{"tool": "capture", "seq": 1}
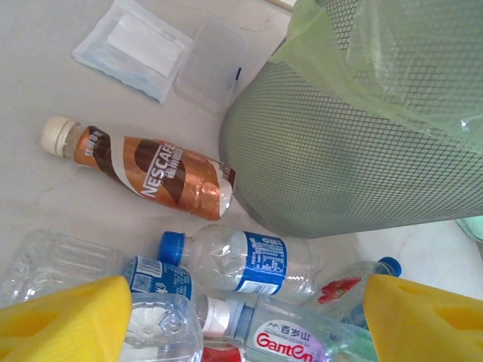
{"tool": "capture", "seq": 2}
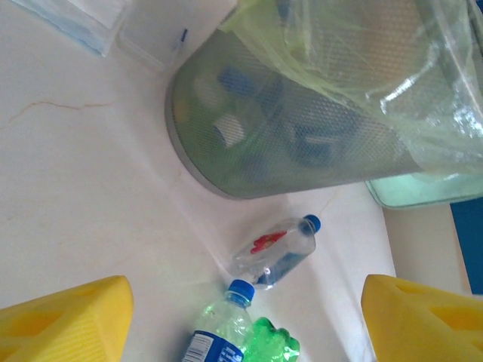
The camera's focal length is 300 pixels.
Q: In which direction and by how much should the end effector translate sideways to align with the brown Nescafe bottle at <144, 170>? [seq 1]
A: left 84 mm
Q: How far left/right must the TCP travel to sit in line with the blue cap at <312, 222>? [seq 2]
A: right 104 mm
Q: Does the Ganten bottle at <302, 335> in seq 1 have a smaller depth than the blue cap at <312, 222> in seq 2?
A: yes
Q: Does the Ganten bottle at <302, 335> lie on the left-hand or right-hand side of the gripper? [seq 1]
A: right
